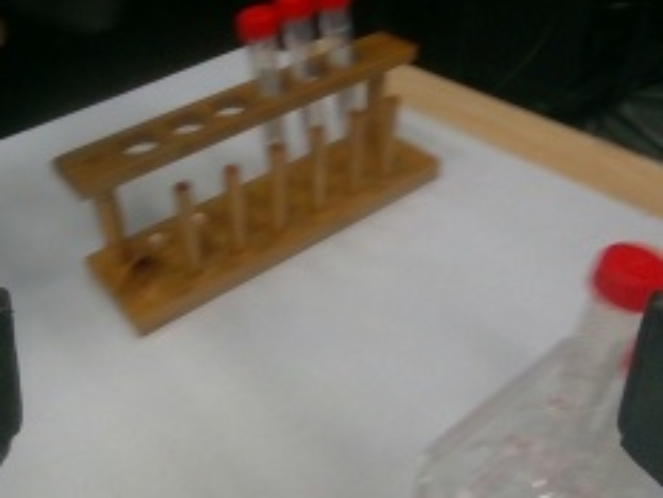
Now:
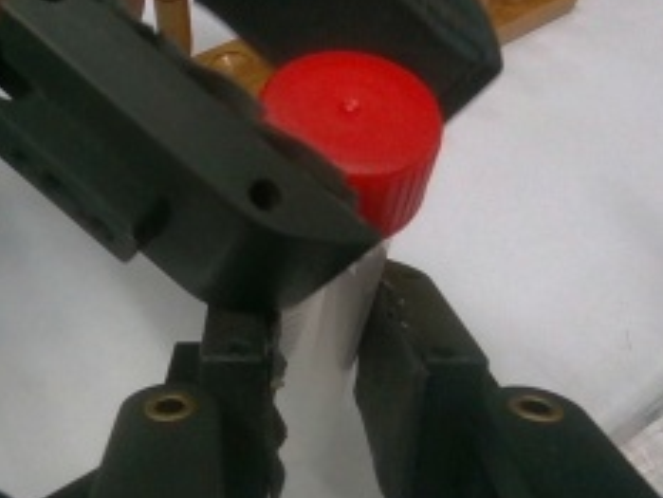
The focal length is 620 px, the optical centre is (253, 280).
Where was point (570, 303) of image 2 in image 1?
[424, 408]
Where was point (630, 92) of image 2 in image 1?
[481, 238]
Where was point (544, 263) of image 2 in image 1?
[405, 378]
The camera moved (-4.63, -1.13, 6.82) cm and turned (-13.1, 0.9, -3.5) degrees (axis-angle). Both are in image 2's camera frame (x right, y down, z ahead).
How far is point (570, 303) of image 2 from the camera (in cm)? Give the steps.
Match in image 1: (424, 408)
Lens distortion: small
Corrected for the turn = (424, 408) rotated by (13.1, -0.9, 3.5) degrees = (406, 274)
Parallax in x = 406 - 570 = -164 px
Pixels from centre = 406 - 253 = 153 px
Depth = (focal length · move right - pixels from centre · move ahead) / parallax = (620 · (-4.63) - 153 · 6.82) / (-164) = (-2870.6 - 1043.46) / (-164) = -3914.06 / (-164) = 23.9 cm
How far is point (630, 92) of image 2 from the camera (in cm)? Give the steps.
Match in image 1: (481, 238)
Lens distortion: small
Corrected for the turn = (481, 238) rotated by (13.1, -0.9, 3.5) degrees = (486, 106)
Parallax in x = 486 - 630 = -144 px
Pixels from centre = 486 - 253 = 233 px
Depth = (focal length · move right - pixels from centre · move ahead) / parallax = (620 · (-4.63) - 233 · 6.82) / (-144) = (-2870.6 - 1589.06) / (-144) = -4459.66 / (-144) = 31.0 cm
